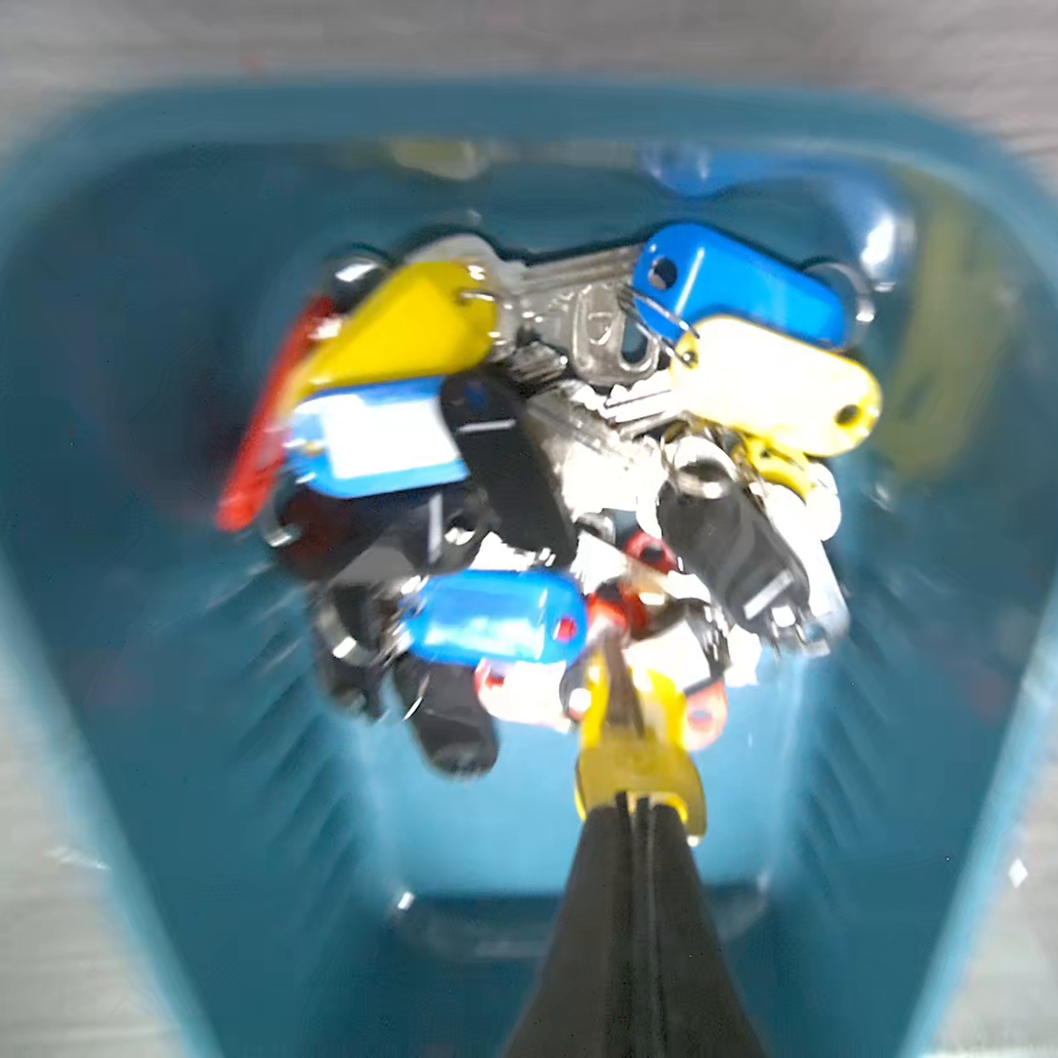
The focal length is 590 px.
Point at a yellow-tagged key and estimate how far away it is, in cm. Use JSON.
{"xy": [748, 376], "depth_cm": 12.4}
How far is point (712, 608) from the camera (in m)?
0.149
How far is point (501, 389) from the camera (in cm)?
11.4
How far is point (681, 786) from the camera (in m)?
0.097
